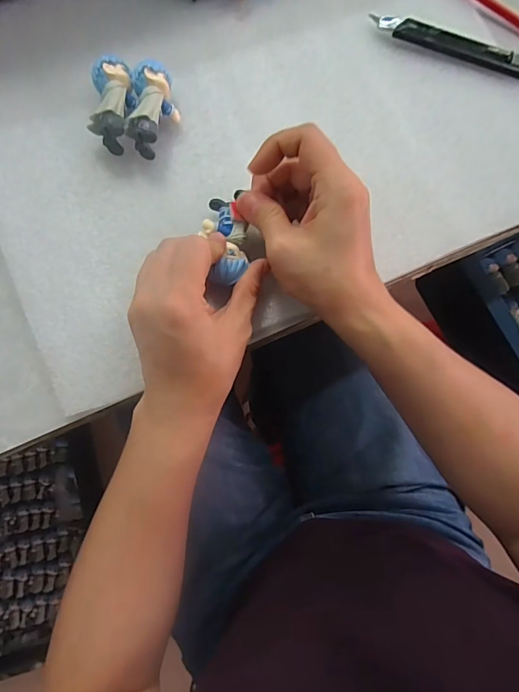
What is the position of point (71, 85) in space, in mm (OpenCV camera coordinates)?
(-141, -194, 314)

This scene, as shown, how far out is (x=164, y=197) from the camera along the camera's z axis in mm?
305

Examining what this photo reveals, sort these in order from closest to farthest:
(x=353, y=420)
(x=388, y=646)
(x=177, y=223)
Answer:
(x=388, y=646) < (x=177, y=223) < (x=353, y=420)

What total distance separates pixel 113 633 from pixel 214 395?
156 millimetres

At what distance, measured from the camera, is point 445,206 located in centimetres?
31.8

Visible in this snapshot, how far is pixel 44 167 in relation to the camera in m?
0.300

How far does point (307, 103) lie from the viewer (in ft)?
1.081

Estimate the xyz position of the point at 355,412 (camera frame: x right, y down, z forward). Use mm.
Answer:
(101, 71, 449)

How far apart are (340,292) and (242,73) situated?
20.8 cm

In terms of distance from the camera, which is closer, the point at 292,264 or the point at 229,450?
the point at 292,264

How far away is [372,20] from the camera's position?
340 millimetres

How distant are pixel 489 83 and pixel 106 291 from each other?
335 millimetres

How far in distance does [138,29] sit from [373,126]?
0.195m

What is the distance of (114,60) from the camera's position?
29.1 centimetres

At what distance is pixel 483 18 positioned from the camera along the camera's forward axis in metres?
0.357

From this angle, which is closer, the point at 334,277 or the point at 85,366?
the point at 334,277

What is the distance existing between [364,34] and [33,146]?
0.267 meters

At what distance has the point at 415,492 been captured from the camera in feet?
1.441

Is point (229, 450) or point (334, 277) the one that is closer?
point (334, 277)

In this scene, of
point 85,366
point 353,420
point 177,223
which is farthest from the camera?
point 353,420

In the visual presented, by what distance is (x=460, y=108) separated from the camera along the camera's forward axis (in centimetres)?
33.9

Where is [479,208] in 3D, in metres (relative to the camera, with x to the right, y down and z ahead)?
(0.159, -0.099, 0.317)

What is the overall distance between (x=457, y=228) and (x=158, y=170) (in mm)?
220
